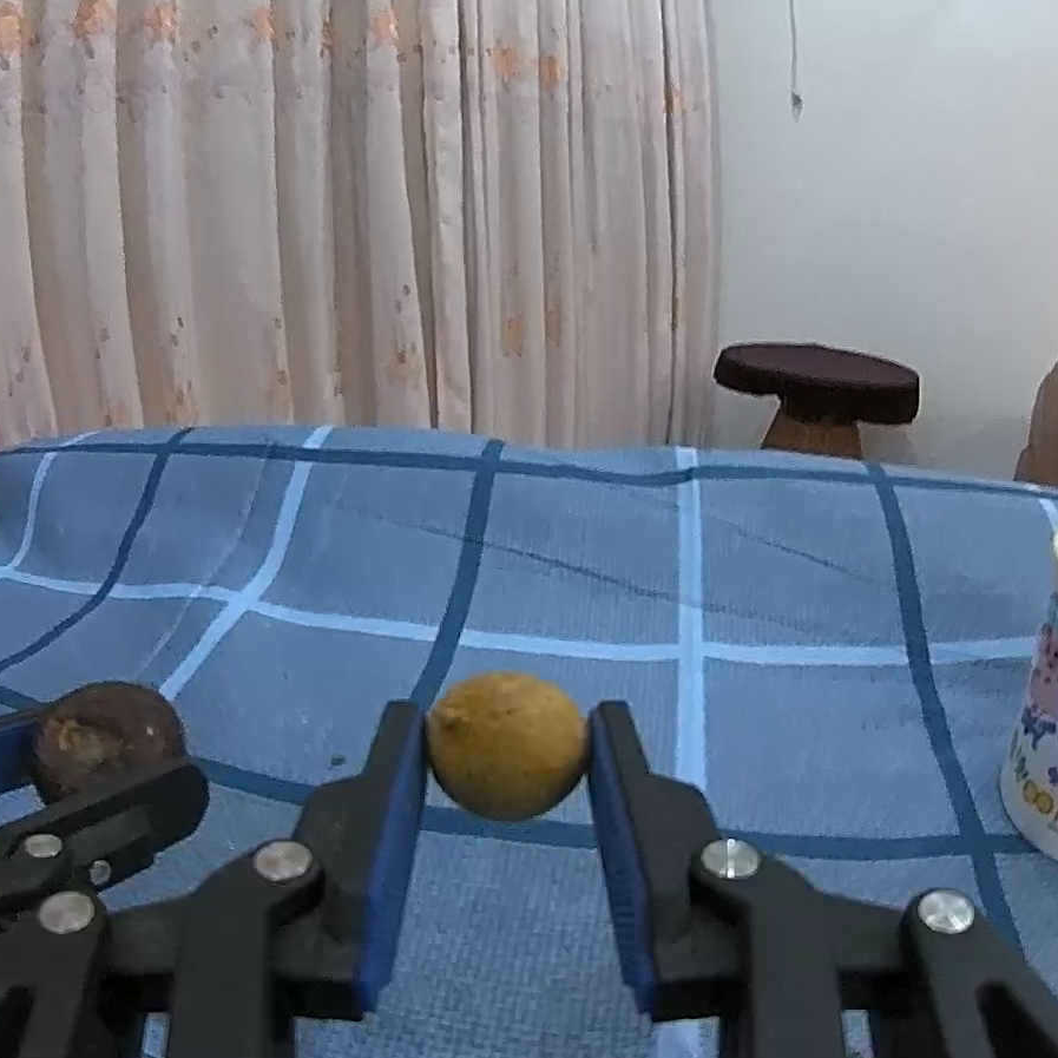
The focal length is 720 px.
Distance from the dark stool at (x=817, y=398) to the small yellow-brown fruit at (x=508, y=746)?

192.9 centimetres

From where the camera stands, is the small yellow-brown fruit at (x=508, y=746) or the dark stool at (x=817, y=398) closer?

the small yellow-brown fruit

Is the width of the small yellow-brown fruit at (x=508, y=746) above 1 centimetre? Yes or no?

yes

